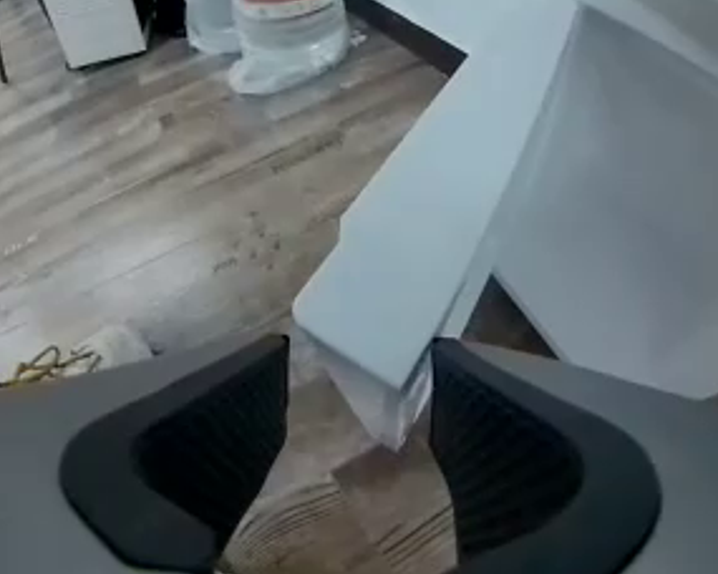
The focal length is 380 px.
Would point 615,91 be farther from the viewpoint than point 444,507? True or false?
False

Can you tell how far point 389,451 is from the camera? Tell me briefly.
The distance between the lens and point 389,451 is 17.2 inches.

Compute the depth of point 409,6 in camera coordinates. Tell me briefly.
From the viewpoint of this photo, point 409,6 is 27.0 inches away.

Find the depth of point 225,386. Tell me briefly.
Point 225,386 sits 3.2 inches from the camera.

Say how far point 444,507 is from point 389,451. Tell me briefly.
Point 389,451 lies at a distance from point 444,507 of about 3.3 inches.

